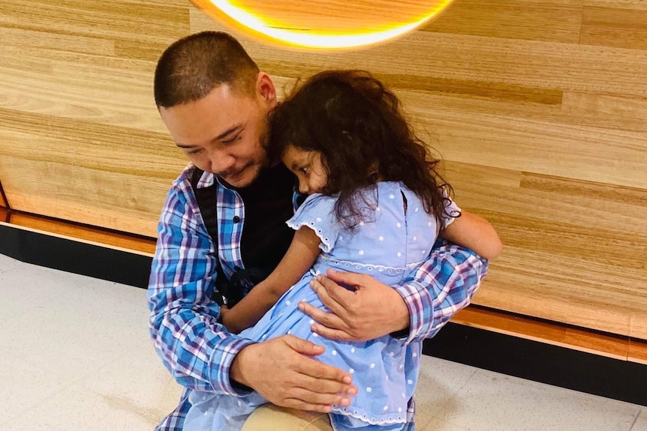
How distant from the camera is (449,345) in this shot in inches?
80.0

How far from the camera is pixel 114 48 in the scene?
6.89 feet

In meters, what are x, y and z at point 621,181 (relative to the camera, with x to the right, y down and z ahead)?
(0.72, -0.08, 1.67)

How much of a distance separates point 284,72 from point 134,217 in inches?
33.5

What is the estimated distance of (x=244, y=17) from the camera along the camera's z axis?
1079 millimetres

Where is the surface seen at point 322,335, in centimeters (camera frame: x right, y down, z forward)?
(0, 19, 107)

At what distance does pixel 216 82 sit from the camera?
1108 millimetres

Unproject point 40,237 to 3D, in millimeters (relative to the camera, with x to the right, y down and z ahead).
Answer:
(-1044, 83, 2539)

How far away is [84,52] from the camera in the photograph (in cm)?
216

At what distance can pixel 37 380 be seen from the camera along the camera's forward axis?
1.95 meters

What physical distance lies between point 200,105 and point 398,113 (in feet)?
1.13

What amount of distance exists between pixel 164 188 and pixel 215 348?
1273mm

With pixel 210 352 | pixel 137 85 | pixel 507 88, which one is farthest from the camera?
pixel 137 85

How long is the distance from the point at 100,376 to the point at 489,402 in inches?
42.9

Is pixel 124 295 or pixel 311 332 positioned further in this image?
pixel 124 295

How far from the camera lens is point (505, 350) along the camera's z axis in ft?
6.42

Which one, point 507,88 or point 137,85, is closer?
point 507,88

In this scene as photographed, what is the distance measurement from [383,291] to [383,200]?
145 mm

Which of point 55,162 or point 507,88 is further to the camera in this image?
point 55,162

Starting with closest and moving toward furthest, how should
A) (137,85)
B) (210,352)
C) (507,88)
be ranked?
1. (210,352)
2. (507,88)
3. (137,85)

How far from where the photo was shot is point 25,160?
98.3 inches

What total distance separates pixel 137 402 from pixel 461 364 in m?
0.93

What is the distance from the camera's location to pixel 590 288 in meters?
1.83
